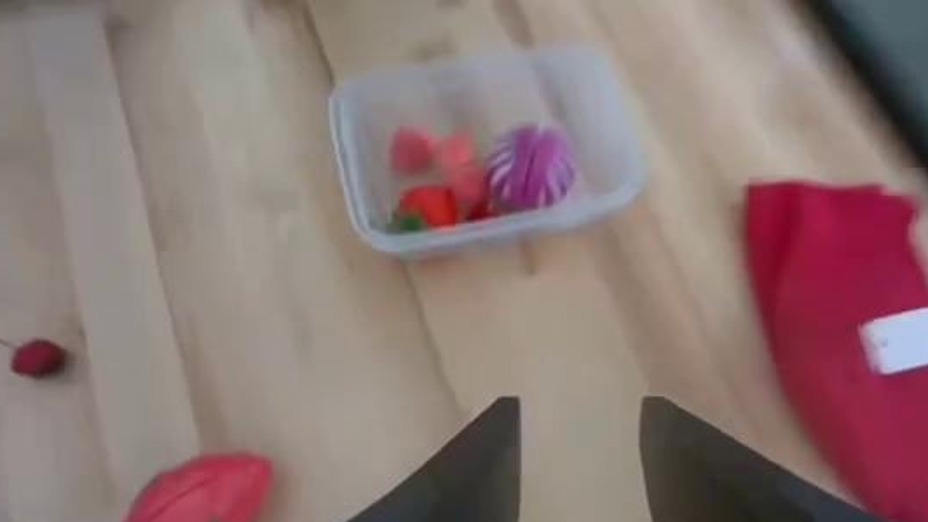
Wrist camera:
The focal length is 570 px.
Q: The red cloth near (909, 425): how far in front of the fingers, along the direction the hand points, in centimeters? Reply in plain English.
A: 20.0 cm more.
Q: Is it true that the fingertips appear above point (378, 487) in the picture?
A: Yes.
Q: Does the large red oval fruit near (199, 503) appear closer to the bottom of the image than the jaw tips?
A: Yes.
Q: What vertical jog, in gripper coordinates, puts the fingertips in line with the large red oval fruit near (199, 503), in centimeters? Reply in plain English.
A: It's 11.5 cm down.
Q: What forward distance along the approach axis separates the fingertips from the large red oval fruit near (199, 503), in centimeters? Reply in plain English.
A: That'd be 11.6 cm.
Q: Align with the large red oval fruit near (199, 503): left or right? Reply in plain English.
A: Left, I think.
